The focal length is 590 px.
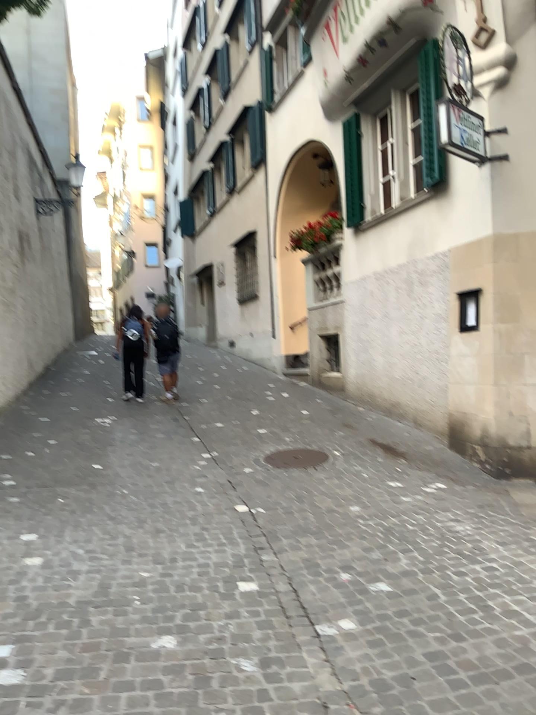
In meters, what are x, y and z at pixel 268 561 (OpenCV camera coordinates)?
(0.01, 1.29, 3.62)

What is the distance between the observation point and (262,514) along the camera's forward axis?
14.8 feet

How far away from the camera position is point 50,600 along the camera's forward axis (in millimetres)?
3020

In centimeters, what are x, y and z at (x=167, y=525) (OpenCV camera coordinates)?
(-71, 125, 423)

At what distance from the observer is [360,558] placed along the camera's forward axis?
363cm

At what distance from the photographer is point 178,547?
381cm

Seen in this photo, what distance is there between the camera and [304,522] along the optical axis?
4.32 m

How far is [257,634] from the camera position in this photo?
2.76 m

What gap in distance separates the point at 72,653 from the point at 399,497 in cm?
298

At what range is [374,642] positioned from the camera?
266cm

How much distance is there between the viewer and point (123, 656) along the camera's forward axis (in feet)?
8.31

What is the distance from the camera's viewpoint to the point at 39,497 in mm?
4844

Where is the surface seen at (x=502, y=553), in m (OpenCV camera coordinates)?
(1.44, 1.24, 3.61)

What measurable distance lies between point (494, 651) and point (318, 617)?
818 mm

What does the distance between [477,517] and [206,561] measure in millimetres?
2024
